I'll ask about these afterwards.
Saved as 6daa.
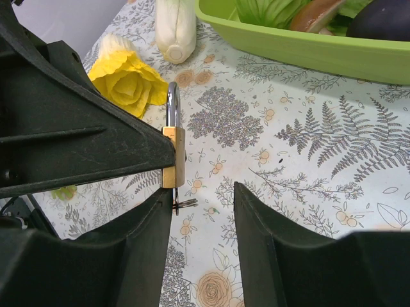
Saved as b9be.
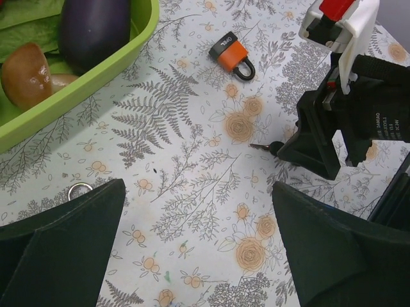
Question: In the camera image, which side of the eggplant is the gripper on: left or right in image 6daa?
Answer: left

